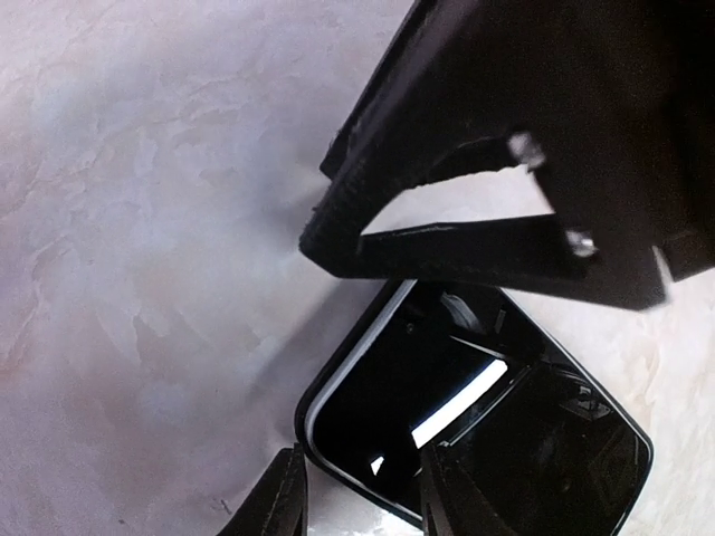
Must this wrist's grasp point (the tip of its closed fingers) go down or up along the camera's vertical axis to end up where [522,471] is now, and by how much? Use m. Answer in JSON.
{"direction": "down", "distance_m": 0.022}

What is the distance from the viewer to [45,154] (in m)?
0.107

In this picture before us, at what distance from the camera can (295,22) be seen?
0.139 meters

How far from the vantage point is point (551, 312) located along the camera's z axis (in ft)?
0.459

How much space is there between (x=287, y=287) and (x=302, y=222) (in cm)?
2.1

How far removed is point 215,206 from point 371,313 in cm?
6.0

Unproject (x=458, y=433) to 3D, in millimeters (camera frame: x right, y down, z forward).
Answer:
(33, 54, 119)

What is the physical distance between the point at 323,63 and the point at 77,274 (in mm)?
116

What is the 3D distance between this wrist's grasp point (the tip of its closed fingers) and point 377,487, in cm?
2.5

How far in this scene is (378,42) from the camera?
0.146 metres

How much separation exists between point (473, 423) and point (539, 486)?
4.1cm

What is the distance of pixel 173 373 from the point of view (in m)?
0.107

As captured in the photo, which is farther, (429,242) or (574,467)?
(574,467)

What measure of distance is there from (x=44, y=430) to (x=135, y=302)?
0.056 m

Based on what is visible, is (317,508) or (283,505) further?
(317,508)

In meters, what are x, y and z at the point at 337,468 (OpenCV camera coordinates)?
(-0.006, 0.061, 0.110)

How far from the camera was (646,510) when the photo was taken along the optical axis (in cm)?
13.7

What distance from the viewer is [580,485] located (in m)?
0.123

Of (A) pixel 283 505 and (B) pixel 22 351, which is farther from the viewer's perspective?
(B) pixel 22 351

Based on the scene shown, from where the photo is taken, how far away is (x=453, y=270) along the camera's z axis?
8.5cm

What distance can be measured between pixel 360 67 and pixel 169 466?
0.511 ft

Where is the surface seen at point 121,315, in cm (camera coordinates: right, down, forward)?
(-7.3, 1.4, 10.6)

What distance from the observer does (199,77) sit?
0.125 metres

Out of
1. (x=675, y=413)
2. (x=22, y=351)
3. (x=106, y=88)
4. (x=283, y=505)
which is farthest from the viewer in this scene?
(x=675, y=413)

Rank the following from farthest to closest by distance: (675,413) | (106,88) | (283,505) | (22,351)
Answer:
(675,413) > (106,88) > (22,351) > (283,505)

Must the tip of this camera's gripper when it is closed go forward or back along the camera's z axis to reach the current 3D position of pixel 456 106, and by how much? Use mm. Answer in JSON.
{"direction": "back", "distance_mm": 42}

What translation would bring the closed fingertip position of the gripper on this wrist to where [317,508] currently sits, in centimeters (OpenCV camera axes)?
(-1.4, 2.5, 1.4)
